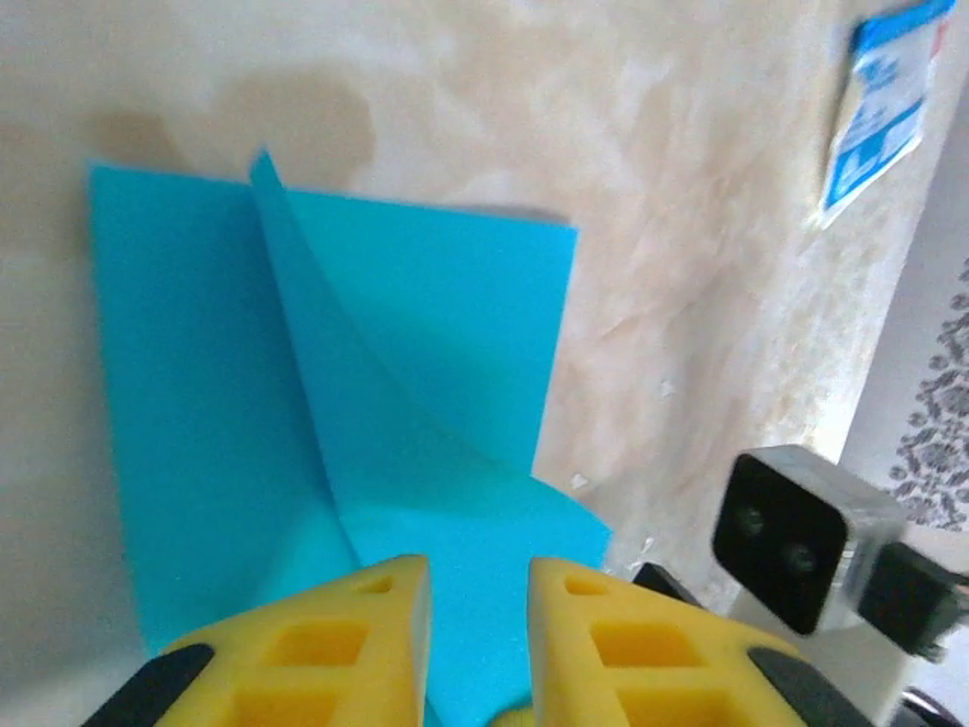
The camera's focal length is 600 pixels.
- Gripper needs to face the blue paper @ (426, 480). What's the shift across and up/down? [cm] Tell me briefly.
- Translate 1.0 centimeters to the left and 0.1 centimeters up.
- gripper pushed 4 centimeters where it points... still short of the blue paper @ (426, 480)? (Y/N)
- N
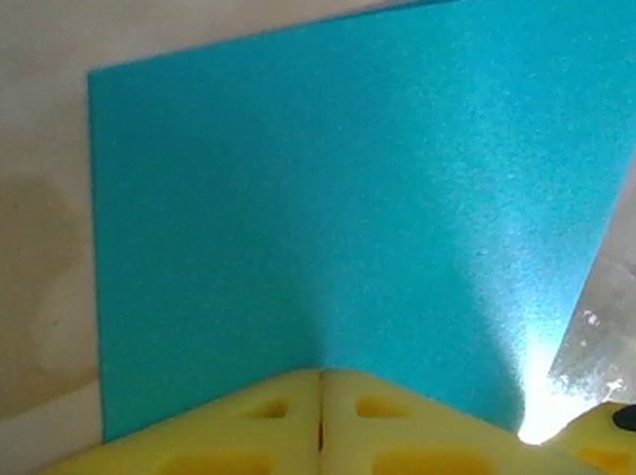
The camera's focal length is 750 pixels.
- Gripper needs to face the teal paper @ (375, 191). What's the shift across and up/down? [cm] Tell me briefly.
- Translate 0.6 centimeters to the right and 3.0 centimeters up.
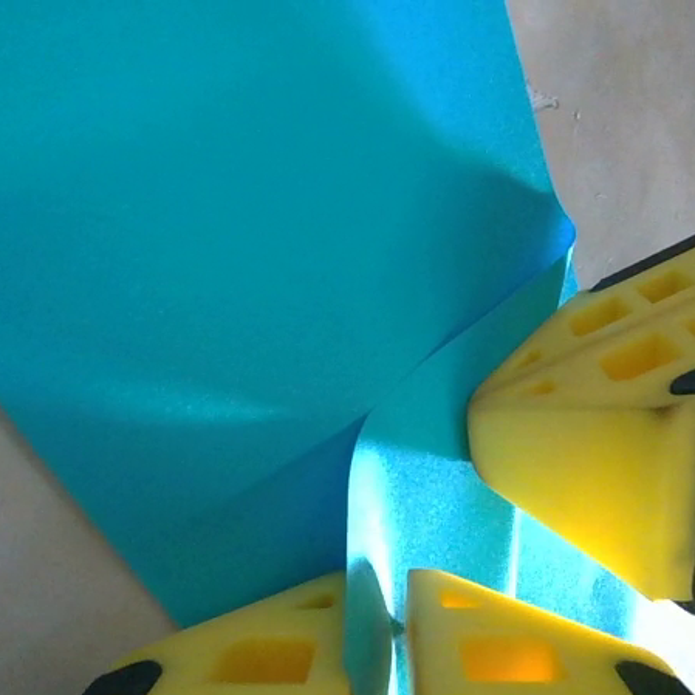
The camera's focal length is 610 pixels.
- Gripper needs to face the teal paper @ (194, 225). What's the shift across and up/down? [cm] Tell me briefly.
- Translate 2.3 centimeters to the left and 5.6 centimeters up.
